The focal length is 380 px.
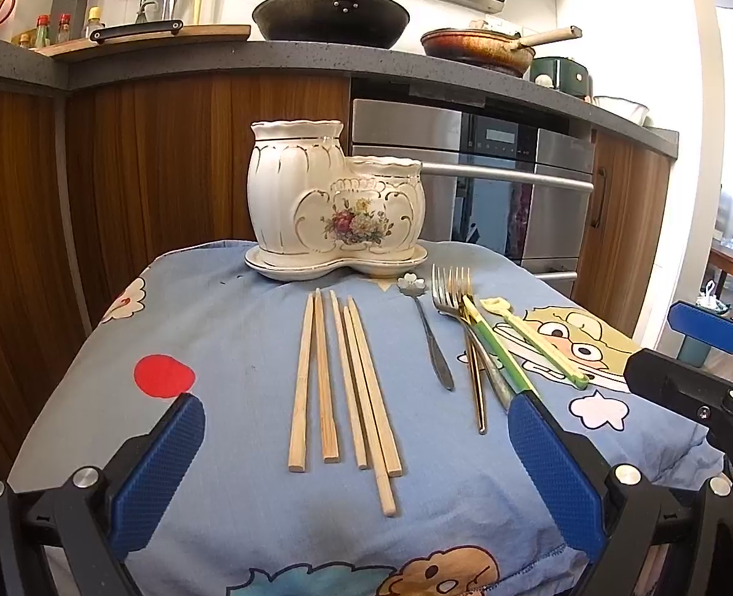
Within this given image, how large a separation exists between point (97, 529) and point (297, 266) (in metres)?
0.31

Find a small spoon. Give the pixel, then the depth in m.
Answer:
(432, 330), 0.287 m

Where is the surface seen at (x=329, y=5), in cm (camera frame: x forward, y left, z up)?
(57.7, 6.8, 57.4)

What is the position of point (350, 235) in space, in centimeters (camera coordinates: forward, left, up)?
(35.3, 1.5, 5.9)

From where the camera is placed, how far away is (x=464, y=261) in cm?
44.5

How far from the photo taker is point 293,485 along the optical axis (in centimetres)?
14.6

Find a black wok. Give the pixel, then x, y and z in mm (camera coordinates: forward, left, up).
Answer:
(330, 17), at (601, 66, 559)

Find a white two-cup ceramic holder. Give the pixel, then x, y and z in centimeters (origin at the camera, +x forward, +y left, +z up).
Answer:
[337,201], at (32.9, 2.6, 8.6)

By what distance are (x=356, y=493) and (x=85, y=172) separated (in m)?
0.60

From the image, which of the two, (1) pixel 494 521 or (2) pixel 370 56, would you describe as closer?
(1) pixel 494 521

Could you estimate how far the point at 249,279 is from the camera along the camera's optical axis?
0.34 m

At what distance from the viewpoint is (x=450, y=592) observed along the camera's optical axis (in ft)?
0.39

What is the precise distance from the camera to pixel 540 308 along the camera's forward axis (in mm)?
334

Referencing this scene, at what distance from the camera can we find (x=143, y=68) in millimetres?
399

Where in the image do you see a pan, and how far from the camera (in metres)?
(478, 51), 0.771 metres

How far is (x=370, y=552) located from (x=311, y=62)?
1.884ft

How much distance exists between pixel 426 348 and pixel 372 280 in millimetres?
132

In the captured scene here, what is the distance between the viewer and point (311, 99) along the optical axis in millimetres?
525

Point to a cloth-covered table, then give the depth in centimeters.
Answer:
(235, 333), 25.8 centimeters

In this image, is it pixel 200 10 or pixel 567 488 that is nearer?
pixel 567 488

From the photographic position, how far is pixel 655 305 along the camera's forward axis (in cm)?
98.9

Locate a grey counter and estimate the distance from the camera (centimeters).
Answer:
(174, 57), 40.8 centimeters

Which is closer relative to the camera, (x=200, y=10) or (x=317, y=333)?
(x=317, y=333)
